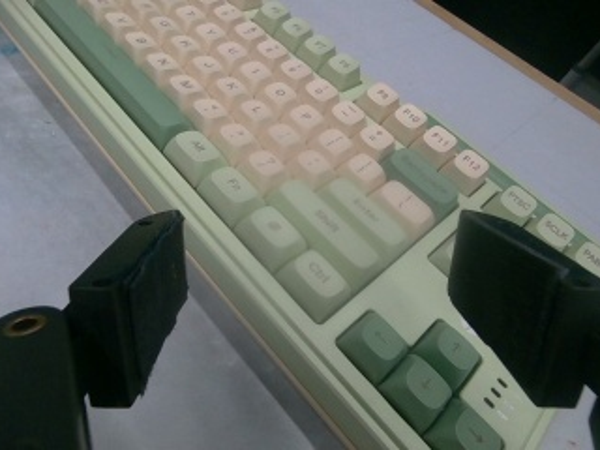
Q1. Say which is nearer to the lens: the spot at (587, 282) or the spot at (57, 36).
A1. the spot at (587, 282)

Q2. Looking at this photo, would you say the spot at (383, 117) is nearer to the camera than the spot at (248, 355)?
A2. no

Q3. Can you see whether the spot at (323, 360) or the spot at (548, 134) is farther from the camera?
A3. the spot at (548, 134)

Q4. depth from camera for the spot at (344, 306)
Round it.
A4. roughly 14 cm

